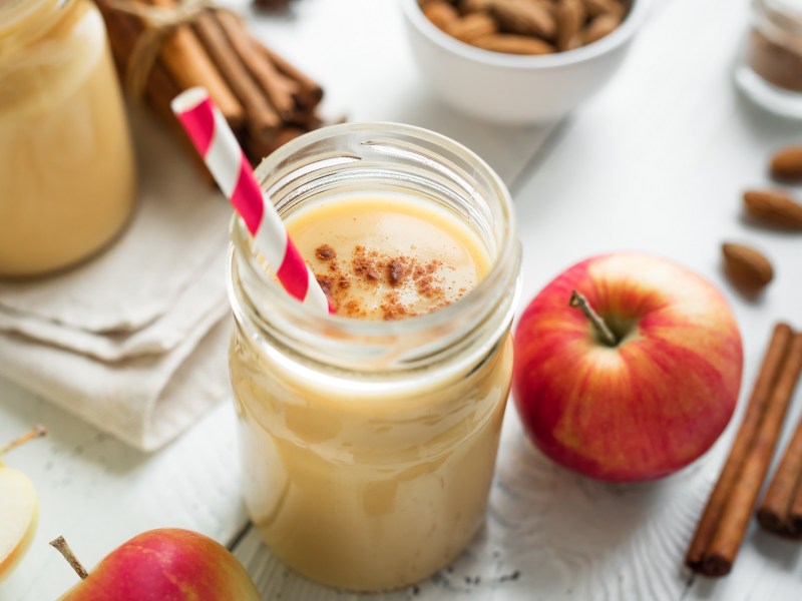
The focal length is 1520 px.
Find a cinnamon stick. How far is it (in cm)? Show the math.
Position in the image: (739, 446)
Edge pixels: (691, 568), (787, 326)
Apparent size = √((787 - 691)² + (568 - 326)²) = 260 px
True size ≈ 8.3 cm
Distance = focal length · true size / apparent size = 1520 · 8.3 / 260 = 48.5 cm
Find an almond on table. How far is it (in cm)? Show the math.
Position in the image: (747, 265)
Edge pixels: (721, 246), (768, 282)
Apparent size = √((768 - 721)² + (282 - 246)²) = 59 px
True size ≈ 2.0 cm
Distance = focal length · true size / apparent size = 1520 · 2.0 / 59 = 51.5 cm
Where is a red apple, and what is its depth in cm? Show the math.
Position in the image: (627, 371)
Edge pixels: (528, 433), (725, 301)
Apparent size = √((725 - 528)² + (433 - 301)²) = 237 px
True size ≈ 7.1 cm
Distance = focal length · true size / apparent size = 1520 · 7.1 / 237 = 45.5 cm
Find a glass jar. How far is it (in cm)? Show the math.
Position in the image: (366, 384)
Edge pixels: (358, 588), (394, 127)
Apparent size = √((394 - 358)² + (588 - 127)²) = 462 px
True size ≈ 12.5 cm
Distance = focal length · true size / apparent size = 1520 · 12.5 / 462 = 41.1 cm
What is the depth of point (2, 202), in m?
0.490
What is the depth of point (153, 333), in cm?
50.0
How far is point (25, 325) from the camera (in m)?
0.503
